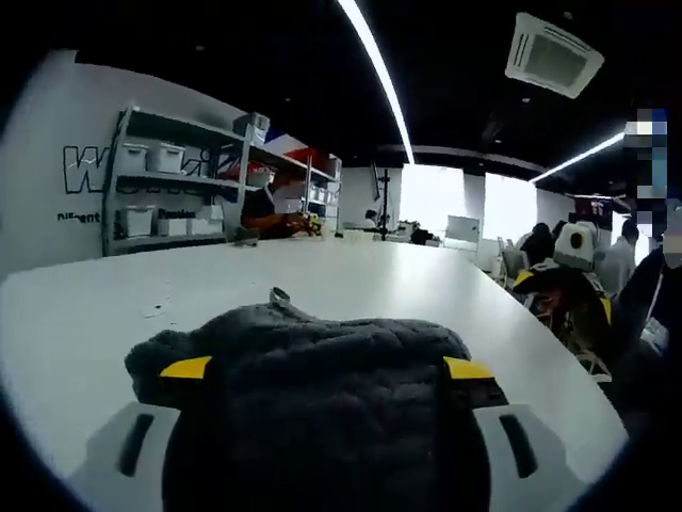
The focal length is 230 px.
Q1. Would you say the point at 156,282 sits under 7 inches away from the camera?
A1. No

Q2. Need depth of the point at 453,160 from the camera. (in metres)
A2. Approximately 5.192 metres.

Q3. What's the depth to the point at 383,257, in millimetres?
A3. It's about 1020 millimetres away.

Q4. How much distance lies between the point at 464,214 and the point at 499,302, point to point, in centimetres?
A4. Around 608.3 centimetres.

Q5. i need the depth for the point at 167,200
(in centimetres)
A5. Roughly 225.7 centimetres.

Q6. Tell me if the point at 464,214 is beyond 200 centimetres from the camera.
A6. Yes

